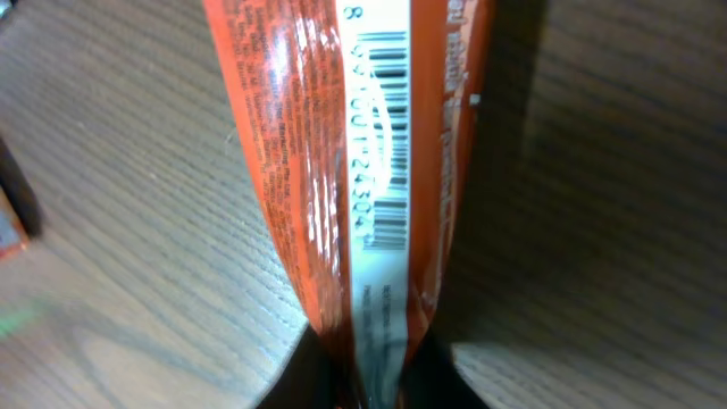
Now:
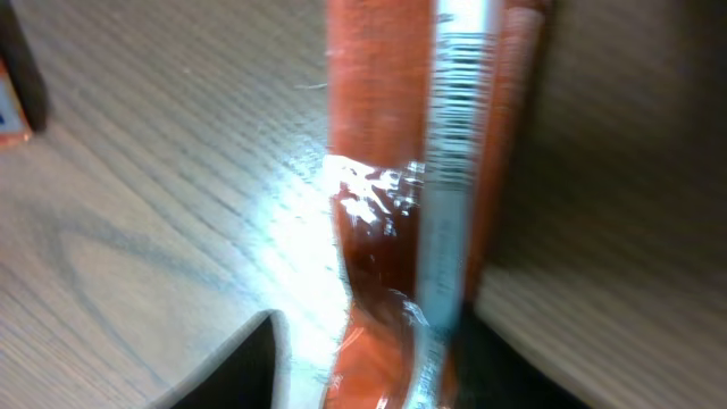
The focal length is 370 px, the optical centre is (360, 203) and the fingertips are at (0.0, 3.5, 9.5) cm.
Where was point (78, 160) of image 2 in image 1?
[75, 262]
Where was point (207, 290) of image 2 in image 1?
[210, 387]
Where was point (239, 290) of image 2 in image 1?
[239, 389]
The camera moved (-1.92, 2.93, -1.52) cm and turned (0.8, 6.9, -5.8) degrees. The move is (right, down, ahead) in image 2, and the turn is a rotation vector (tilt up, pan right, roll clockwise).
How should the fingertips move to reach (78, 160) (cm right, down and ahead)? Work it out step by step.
Same point in image 1: (75, 262)
Lens distortion: small
Without the rotation = (75, 262) rotated by (-0.8, -6.9, 5.8) degrees = (-10, 239)
Shift in x = -10 − 78 = -88 px
Pixels from centre = -10 − 360 = -370 px
Depth = (focal length × move right − pixels from centre × move ahead) / shift = (370 × (-1.92) − (-370) × (-1.52)) / (-88) = (-710.4 − 562.4) / (-88) = -1272.8 / (-88) = 14.5 cm
Right of the camera = (x − centre x) × depth / focal length = (78 − 360) × 14.5 / 370 = -11.1 cm
Down from the camera = (y − centre y) × depth / focal length = (160 − 203) × 14.5 / 370 = -1.7 cm
Offset = (right, down, depth) − fingertips = (-11.1, -1.7, 14.5) − (0.0, 3.5, 9.5) = (-11.1, -5.2, 5.0) cm
Between the fingers? no
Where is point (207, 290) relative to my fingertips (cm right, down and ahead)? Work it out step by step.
Same point in image 1: (210, 387)
Lens distortion: small
Without the rotation = (210, 387) rotated by (-0.8, -6.9, 5.8) degrees = (134, 386)
Shift in y = 386 − 290 = 96 px
Pixels from centre = 386 − 203 = 183 px
Depth = (focal length × move down − pixels from centre × move ahead) / shift = (370 × 2.93 − 183 × (-1.52)) / 96 = (1084.1 − (-278.16)) / 96 = 1362.26 / 96 = 14.2 cm
Right of the camera = (x − centre x) × depth / focal length = (207 − 360) × 14.2 / 370 = -5.9 cm
Down from the camera = (y − centre y) × depth / focal length = (290 − 203) × 14.2 / 370 = 3.3 cm
Offset = (right, down, depth) − fingertips = (-5.9, 3.3, 14.2) − (0.0, 3.5, 9.5) = (-5.9, -0.2, 4.7) cm
Between the fingers? no
